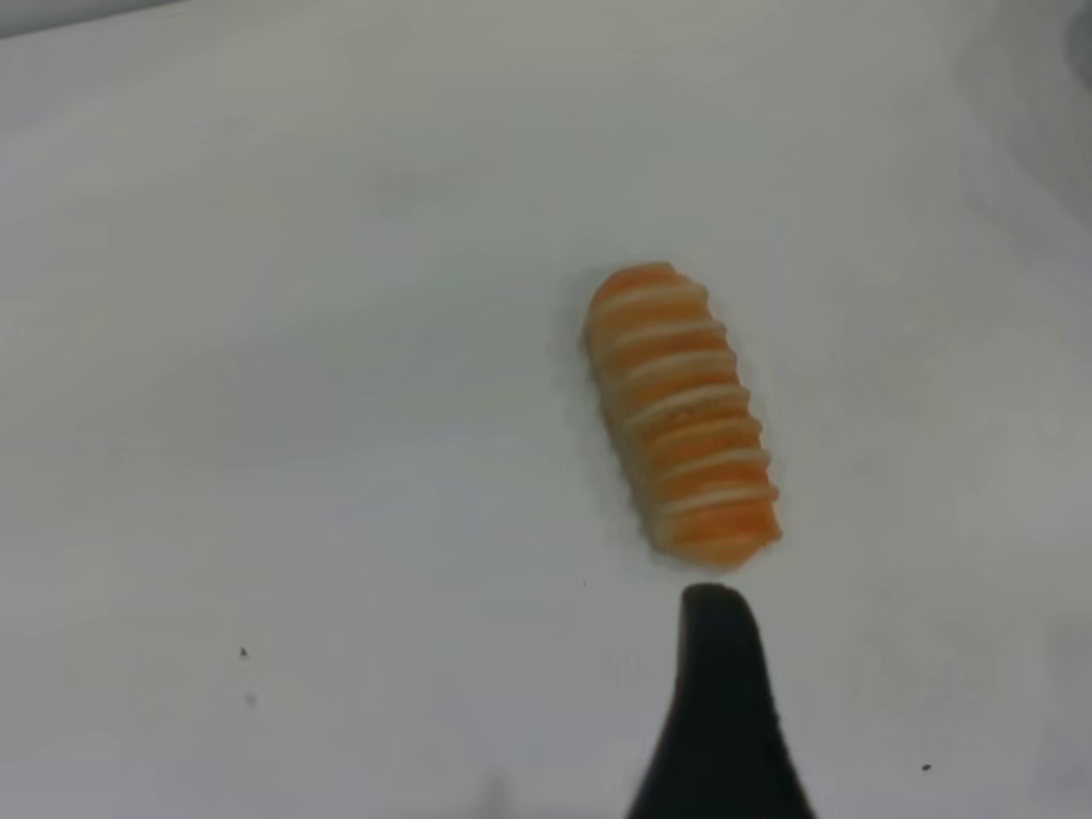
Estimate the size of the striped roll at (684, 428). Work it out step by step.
Physical size ≈ 14.6 cm
Endpoints: (626, 268), (734, 565)
Apparent size = √((734 − 626)² + (565 − 268)²) = 316 px
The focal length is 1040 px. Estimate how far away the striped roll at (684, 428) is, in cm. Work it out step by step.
Depth = focal length × physical size / apparent size = 1040 × 14.6 / 316 = 48.1 cm
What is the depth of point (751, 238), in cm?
53.0
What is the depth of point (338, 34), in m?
0.57
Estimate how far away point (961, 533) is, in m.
0.48
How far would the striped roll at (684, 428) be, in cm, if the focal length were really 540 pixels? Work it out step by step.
Depth = focal length × physical size / apparent size = 540 × 14.6 / 316 = 24.9 cm
